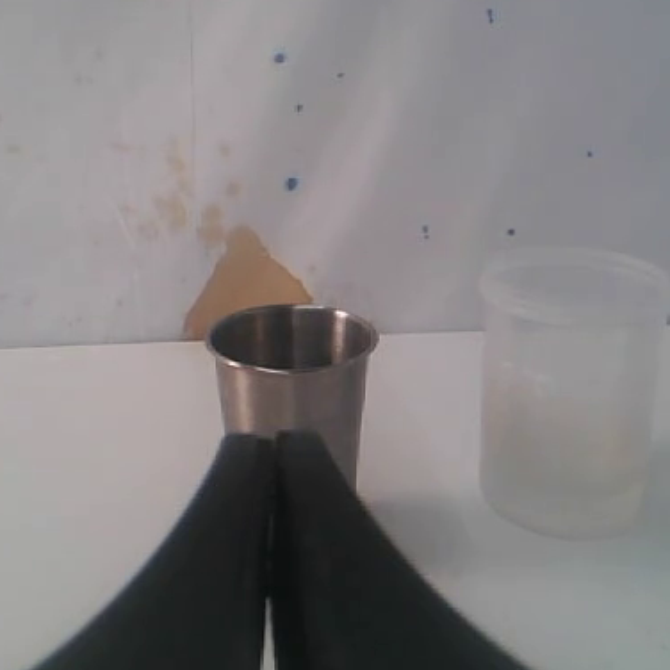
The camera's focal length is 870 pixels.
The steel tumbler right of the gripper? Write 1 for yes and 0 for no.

1

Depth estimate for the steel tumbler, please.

Around 40.4 cm

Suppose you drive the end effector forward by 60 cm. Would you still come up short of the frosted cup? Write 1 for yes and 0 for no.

0

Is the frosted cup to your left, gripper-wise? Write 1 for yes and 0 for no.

0

